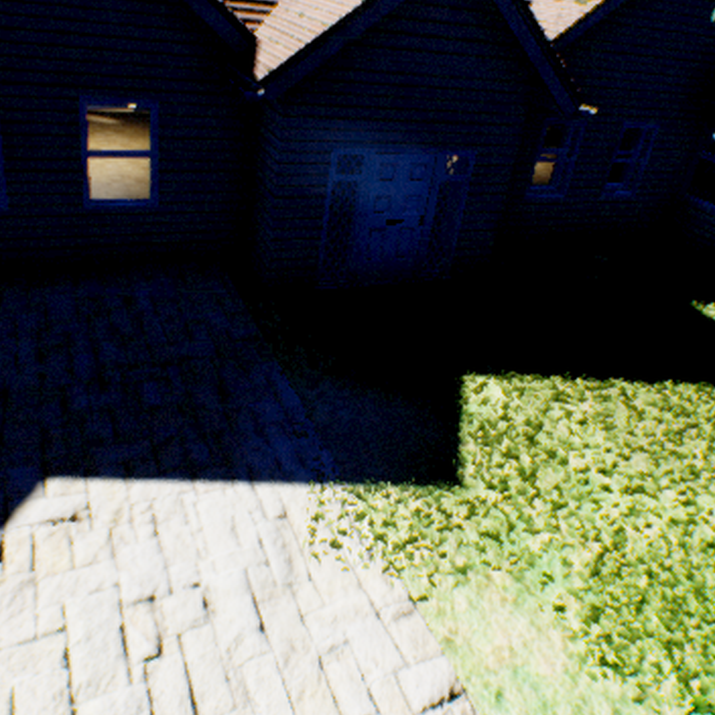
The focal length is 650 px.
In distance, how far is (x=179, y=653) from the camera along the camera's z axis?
506 centimetres

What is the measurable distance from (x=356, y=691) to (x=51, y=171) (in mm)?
7504

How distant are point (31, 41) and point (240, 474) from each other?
236 inches

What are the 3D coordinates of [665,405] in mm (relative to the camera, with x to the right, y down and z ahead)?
(4083, 579, 8771)

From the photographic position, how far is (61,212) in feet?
29.8

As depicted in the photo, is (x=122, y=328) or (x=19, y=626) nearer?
(x=19, y=626)

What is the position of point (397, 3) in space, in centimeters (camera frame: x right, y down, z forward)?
(50, -447, 770)

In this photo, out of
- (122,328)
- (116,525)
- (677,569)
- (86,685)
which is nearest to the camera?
(86,685)

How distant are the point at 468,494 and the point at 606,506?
148cm

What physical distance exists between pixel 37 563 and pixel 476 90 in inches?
324

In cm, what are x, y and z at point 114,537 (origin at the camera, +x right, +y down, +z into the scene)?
(-209, 150, 581)

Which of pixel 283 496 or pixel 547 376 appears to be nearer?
pixel 283 496

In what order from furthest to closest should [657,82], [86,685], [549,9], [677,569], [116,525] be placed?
[657,82] → [549,9] → [677,569] → [116,525] → [86,685]

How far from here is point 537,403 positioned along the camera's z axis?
8.42m

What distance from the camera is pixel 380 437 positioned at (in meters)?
7.32

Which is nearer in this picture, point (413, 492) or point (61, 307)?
point (413, 492)

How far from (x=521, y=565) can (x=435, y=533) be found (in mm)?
810

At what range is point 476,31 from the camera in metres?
8.91

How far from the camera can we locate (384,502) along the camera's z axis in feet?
21.4

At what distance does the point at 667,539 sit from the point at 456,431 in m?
2.35

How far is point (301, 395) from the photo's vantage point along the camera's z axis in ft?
25.8

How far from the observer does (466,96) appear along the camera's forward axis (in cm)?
944

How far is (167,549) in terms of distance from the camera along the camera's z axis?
5.79 meters
